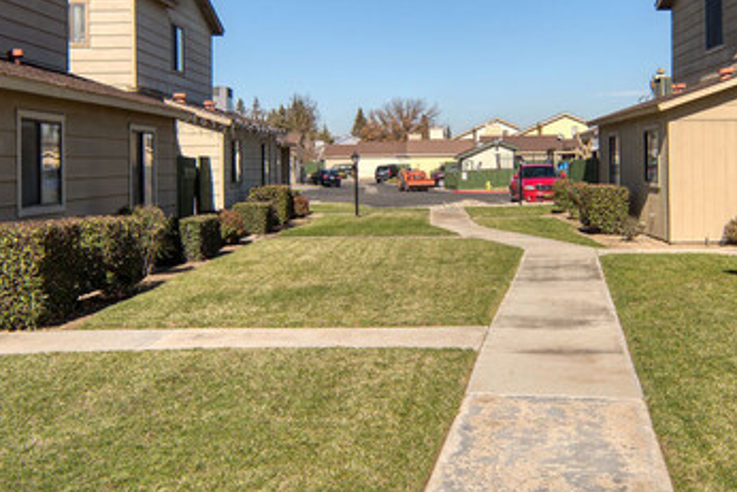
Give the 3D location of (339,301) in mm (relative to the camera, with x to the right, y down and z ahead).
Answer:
(-378, 760, 10901)

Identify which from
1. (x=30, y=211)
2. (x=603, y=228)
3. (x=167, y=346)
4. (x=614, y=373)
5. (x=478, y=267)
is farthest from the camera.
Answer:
(x=603, y=228)

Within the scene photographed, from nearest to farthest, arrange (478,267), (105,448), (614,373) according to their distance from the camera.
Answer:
(105,448) → (614,373) → (478,267)

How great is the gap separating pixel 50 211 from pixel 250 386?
6419 millimetres

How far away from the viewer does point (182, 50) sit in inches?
905

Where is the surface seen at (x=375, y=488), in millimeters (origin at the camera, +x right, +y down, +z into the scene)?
(63, 1459, 4771)

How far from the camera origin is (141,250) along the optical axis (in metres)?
12.4

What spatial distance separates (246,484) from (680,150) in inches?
526

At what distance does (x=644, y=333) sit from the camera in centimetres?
827

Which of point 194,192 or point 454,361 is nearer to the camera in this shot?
point 454,361

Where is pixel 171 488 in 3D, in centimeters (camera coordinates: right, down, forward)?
(-117, 145, 489)

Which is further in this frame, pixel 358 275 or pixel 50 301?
pixel 358 275

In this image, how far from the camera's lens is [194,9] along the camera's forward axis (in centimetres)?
2413

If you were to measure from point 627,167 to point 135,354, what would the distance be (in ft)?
49.1

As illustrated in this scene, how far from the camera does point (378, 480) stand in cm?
489

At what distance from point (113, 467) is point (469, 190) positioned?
47.1 meters

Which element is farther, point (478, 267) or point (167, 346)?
point (478, 267)

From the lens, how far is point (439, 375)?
7013mm

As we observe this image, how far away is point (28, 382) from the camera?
7337 mm

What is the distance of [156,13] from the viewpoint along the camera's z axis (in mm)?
20933

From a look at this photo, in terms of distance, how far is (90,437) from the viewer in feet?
19.2

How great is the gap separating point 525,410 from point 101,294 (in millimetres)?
8083

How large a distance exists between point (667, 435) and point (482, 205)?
26.5 metres
